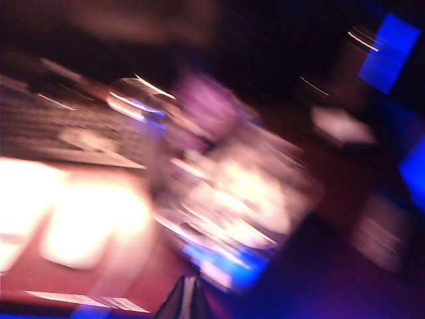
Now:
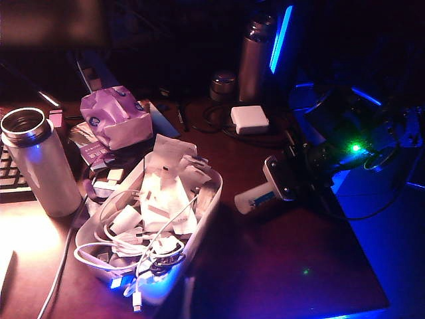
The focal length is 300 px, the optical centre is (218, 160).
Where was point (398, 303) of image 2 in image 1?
out of view
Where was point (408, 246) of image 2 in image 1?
out of view
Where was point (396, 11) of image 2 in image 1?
out of view
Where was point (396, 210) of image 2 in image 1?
out of view
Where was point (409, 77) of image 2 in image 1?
out of view
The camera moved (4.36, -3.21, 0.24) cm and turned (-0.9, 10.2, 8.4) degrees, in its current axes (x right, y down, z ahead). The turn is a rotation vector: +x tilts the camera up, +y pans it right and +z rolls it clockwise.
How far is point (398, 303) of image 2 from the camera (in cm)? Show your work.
Same point in image 1: out of view, so can't triangulate
Estimated depth ≈ 131.4 cm
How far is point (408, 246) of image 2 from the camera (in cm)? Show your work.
Same point in image 1: out of view, so can't triangulate
Estimated depth ≈ 151.3 cm
